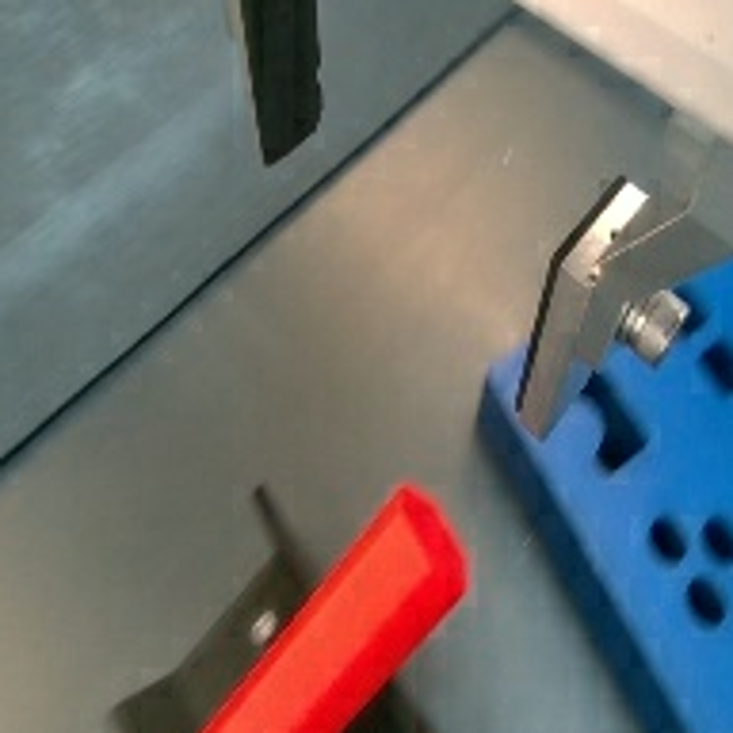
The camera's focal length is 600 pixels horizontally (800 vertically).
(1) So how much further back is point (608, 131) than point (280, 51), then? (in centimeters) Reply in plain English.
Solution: In this image, point (608, 131) is behind point (280, 51) by roughly 32.6 cm.
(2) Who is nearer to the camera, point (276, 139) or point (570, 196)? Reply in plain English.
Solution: Checking point (276, 139) against point (570, 196), the one with less depth is point (276, 139).
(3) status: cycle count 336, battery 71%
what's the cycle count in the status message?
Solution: 336 cycles
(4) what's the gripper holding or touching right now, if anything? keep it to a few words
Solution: nothing that i can clearly see
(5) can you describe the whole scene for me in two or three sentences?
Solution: a blue piece with several dark holes sits on a grey surface at the right, with a metal part and a knurled knob next to it. a bright red bar-like object comes in from the bottom, next to a dark bracket-like part. a dark finger-like piece hangs down at the top, and there's a pale edge in the top right corner.
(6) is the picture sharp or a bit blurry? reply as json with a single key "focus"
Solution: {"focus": "a bit blurry"}
